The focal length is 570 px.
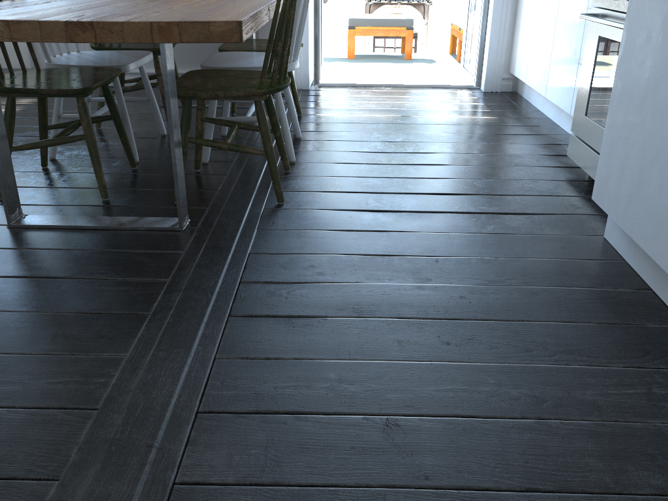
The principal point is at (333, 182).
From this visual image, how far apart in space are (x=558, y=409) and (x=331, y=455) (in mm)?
498

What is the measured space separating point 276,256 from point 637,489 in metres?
1.12

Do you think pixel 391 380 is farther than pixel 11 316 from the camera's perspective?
No

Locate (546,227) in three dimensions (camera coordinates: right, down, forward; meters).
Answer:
(0.76, 0.16, 2.05)

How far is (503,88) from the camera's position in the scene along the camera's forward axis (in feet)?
13.4

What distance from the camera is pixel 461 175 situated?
2519 millimetres

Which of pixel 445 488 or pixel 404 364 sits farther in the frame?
pixel 404 364

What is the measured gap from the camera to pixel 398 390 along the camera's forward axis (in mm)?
1266

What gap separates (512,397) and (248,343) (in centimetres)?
63

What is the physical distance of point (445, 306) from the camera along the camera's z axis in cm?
157

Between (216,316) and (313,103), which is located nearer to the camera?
(216,316)

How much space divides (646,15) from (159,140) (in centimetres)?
224

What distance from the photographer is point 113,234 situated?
196cm

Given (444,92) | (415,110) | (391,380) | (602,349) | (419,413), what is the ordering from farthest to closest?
(444,92) > (415,110) > (602,349) > (391,380) > (419,413)

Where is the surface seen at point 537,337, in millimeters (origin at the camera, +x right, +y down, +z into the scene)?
(512, 392, 1446)

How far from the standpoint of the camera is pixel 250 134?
3.06m

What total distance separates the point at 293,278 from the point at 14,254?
0.90m

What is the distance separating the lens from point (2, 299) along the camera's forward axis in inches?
62.5

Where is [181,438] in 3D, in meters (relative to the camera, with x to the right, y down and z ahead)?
(-0.30, 0.51, 1.13)

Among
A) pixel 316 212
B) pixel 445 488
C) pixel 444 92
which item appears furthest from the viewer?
pixel 444 92

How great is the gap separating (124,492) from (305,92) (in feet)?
10.7

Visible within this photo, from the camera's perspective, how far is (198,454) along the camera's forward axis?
1099mm

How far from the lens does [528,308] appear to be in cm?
156
